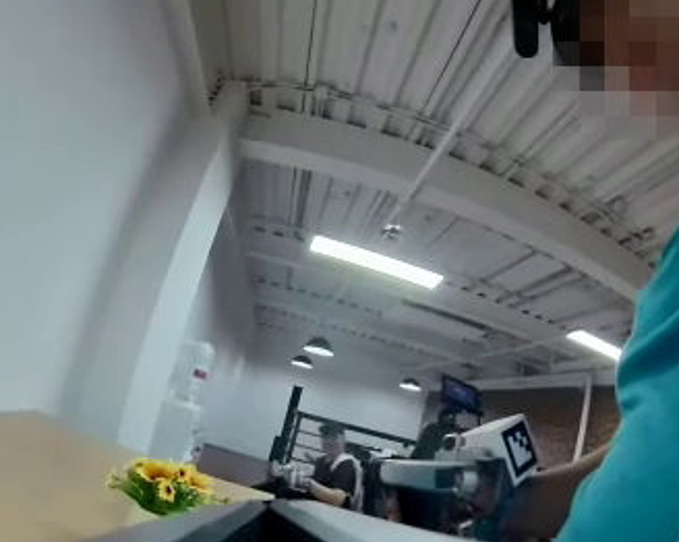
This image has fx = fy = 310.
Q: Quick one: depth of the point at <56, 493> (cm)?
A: About 35.6 cm
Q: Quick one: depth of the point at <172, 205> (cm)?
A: About 148.4 cm
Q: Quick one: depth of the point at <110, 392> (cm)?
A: About 107.3 cm
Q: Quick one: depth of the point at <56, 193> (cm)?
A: About 80.6 cm
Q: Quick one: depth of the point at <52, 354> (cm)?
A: About 84.9 cm
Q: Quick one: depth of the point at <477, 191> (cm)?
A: About 219.9 cm
